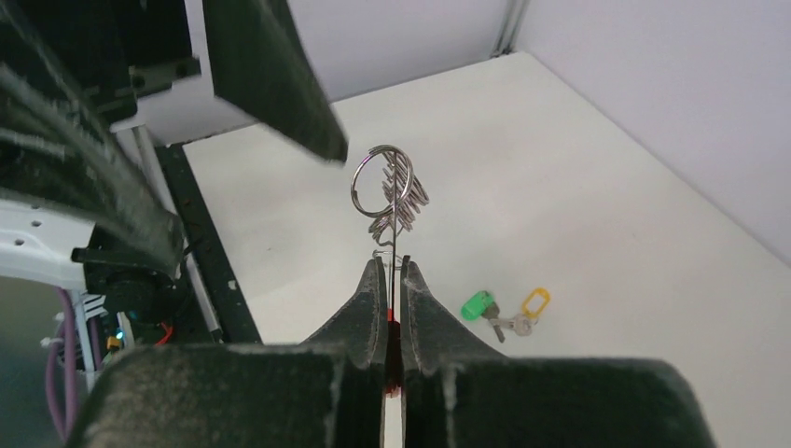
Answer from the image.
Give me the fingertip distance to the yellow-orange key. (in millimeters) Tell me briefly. The gap from the gripper tips to the yellow-orange key is around 419 millimeters.
